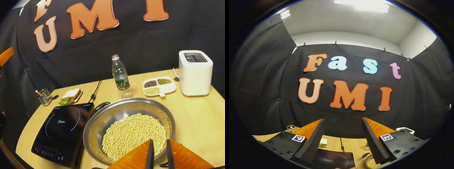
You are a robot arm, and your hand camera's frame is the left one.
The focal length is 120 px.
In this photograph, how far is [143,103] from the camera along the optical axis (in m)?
0.38

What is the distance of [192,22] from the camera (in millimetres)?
563

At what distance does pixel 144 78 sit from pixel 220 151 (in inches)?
24.11

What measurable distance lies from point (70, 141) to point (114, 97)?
13.50 inches

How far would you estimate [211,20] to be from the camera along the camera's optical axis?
0.49 metres

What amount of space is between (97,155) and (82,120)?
0.605 feet

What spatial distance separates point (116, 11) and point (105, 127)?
0.74 metres

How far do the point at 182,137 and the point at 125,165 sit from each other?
270 mm

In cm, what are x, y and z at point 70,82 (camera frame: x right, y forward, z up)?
(-38.8, 106.8, 2.0)

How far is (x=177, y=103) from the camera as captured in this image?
409 mm

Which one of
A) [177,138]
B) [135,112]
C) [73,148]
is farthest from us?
[135,112]

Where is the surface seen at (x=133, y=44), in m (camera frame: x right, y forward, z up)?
(0.125, 0.774, 0.307)

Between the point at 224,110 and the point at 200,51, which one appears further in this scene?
the point at 200,51

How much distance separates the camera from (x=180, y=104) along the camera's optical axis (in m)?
0.40

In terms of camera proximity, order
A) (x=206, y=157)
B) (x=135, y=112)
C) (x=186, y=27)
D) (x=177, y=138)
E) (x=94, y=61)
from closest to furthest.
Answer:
(x=206, y=157), (x=177, y=138), (x=135, y=112), (x=186, y=27), (x=94, y=61)

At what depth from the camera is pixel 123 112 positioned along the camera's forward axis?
1.315ft

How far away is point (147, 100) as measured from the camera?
371 millimetres

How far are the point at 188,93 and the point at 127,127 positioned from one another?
288 millimetres

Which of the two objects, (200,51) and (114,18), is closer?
(200,51)

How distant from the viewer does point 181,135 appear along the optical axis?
0.28 metres

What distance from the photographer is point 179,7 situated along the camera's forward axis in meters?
0.54

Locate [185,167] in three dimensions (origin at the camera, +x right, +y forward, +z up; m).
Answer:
(0.052, 0.065, -0.080)

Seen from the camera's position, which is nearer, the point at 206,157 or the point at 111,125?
the point at 206,157
